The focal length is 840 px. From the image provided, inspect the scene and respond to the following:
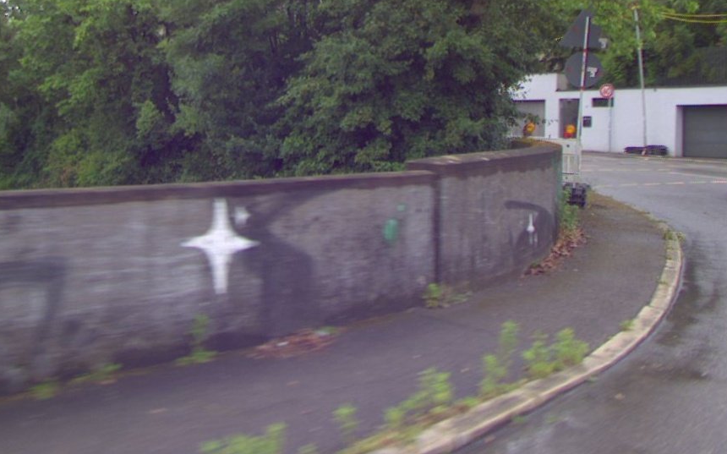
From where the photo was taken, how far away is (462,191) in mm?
6997

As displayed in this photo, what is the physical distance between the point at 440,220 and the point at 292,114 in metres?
12.1

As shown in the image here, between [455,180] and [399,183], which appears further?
[455,180]

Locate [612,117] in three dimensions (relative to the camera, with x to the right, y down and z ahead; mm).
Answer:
(10738, -4719, 39098)

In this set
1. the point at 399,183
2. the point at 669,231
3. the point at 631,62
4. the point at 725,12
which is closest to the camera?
the point at 399,183

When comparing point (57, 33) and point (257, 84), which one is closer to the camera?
point (257, 84)

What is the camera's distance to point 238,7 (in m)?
17.6

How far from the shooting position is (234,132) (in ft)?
63.5

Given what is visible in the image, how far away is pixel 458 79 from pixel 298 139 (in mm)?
3763

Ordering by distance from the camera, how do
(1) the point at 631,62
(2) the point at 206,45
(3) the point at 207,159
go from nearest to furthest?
(2) the point at 206,45
(3) the point at 207,159
(1) the point at 631,62

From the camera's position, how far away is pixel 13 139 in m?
35.4

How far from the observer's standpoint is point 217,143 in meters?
20.3

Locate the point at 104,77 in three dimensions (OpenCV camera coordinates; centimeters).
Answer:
(-911, -501, 2832)

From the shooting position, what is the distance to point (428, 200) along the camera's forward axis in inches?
262

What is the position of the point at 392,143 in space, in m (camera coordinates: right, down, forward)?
(0.54, -1.57, 16.66)

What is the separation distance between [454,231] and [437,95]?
8890 mm

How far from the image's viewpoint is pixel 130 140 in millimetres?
27496

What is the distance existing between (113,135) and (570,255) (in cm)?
2345

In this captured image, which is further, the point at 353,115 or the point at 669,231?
the point at 353,115

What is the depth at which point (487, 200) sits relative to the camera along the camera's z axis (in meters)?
7.43

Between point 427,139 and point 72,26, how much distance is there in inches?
762

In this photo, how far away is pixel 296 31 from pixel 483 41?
6.07 metres

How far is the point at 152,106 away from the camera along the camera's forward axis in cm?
2717
